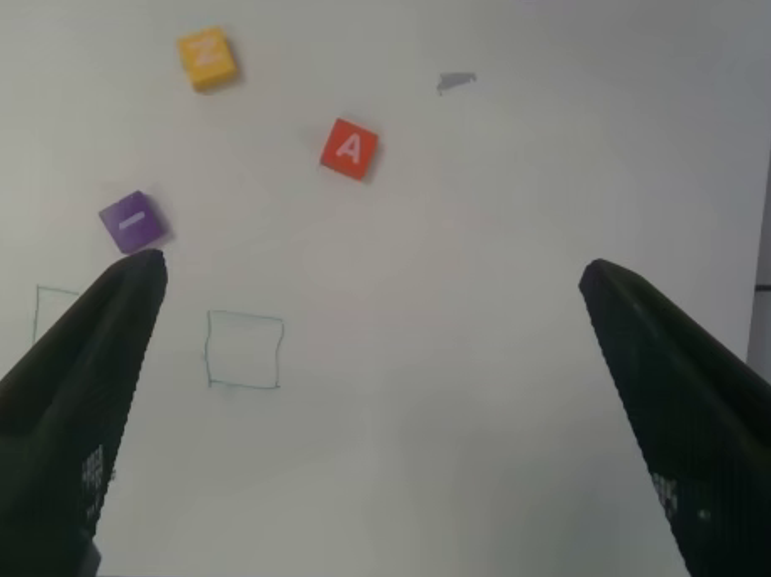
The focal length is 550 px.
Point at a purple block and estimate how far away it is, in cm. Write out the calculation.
Position in the image: (135, 225)
Edges: (112, 234), (154, 210)
Span in the image = sqrt((154 - 112)**2 + (234 - 210)**2) = 48 px
True span ~ 3.0 cm
Distance from the camera = focal length * true span / span in the image = 550 * 3.0 / 48 = 34.4 cm
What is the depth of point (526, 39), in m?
0.381
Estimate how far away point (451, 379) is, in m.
0.377
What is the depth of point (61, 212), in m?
0.353
